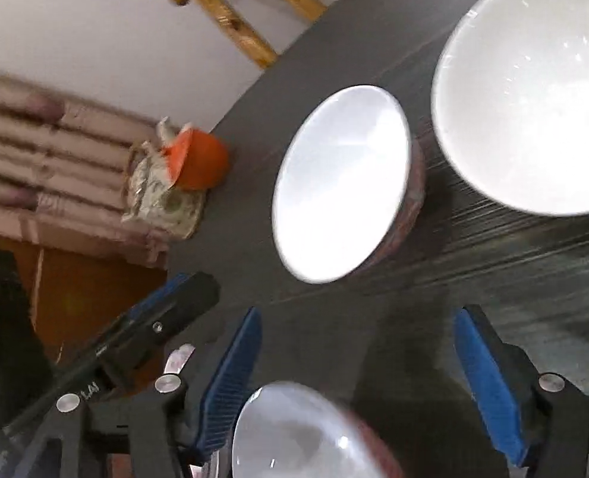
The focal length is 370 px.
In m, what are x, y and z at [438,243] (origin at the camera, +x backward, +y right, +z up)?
(-0.184, 0.076, -0.003)

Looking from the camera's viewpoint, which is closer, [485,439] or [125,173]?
[485,439]

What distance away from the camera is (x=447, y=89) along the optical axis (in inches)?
5.28

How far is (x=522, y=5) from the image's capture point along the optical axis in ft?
0.356

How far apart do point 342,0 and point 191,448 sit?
40.6 cm

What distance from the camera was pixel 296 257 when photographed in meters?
0.215

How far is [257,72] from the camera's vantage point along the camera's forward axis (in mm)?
733

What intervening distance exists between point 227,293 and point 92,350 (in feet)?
0.862

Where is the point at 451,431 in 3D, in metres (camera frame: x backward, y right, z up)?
(-0.152, 0.073, -0.097)

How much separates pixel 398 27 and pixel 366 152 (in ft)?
0.402

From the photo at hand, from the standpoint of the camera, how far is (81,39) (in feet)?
2.046

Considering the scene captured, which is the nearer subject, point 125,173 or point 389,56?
point 389,56

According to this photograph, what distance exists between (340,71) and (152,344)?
26.5 centimetres

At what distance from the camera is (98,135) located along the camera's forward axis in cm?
87.4

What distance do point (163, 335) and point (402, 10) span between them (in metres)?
0.284

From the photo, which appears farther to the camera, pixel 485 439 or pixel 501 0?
pixel 485 439

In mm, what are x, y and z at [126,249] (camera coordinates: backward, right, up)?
(-946, -466, -34)

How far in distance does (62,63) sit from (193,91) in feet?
1.195

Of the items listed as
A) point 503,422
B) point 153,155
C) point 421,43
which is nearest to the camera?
point 503,422

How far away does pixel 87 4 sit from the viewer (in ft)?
1.738

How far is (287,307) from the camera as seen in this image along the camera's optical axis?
0.294 m

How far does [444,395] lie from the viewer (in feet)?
0.530

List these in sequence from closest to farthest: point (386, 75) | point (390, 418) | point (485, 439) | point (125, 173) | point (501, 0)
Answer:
1. point (501, 0)
2. point (485, 439)
3. point (390, 418)
4. point (386, 75)
5. point (125, 173)
